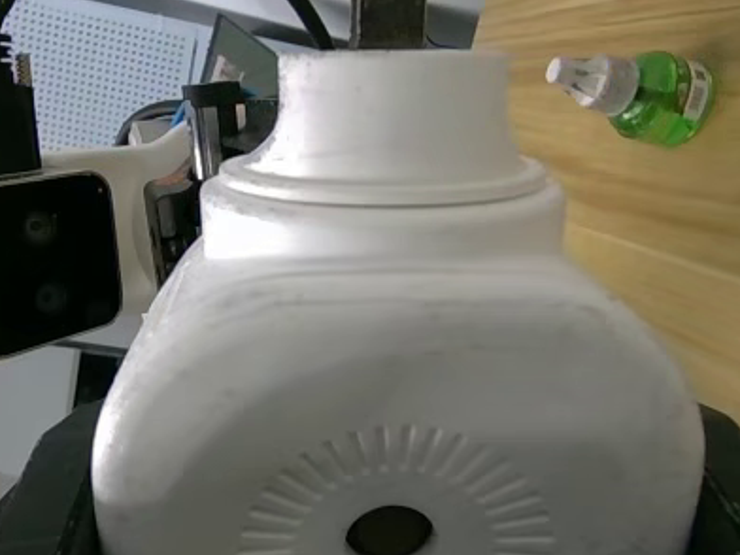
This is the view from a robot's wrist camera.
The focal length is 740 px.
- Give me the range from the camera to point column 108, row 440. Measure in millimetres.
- 62 mm.
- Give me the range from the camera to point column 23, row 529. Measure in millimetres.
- 62 mm.
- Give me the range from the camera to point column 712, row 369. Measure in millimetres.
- 326 mm.
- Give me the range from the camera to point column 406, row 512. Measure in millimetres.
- 69 mm.
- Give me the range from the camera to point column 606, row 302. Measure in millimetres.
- 67 mm.
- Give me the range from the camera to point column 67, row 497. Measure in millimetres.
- 66 mm.
